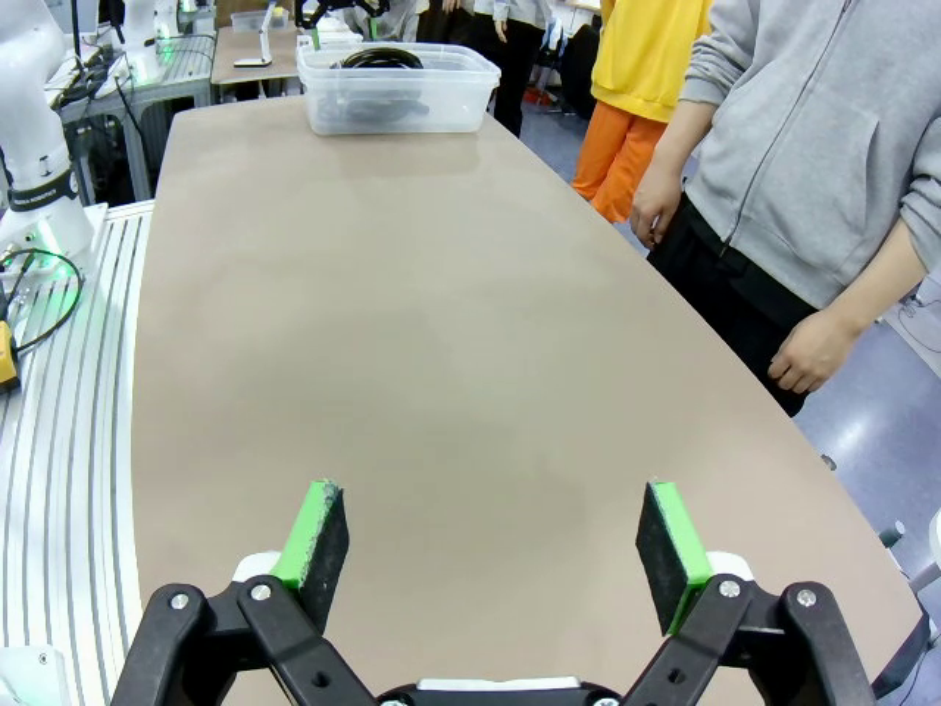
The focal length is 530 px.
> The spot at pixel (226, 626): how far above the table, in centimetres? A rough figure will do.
Roughly 24 cm
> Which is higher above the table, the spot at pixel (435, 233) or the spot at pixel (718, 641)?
The spot at pixel (718, 641)
